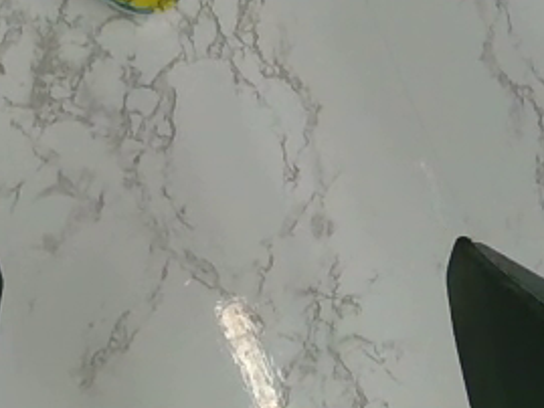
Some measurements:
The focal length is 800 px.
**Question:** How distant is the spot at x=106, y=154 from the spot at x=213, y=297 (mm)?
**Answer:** 86 mm

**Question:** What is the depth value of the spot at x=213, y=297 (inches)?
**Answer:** 15.0 in

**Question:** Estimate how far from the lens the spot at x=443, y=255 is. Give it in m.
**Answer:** 0.423 m

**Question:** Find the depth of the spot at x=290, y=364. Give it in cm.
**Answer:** 38.5 cm

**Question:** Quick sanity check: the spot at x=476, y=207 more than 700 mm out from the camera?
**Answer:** Nope

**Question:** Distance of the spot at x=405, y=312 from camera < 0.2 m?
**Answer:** Nope

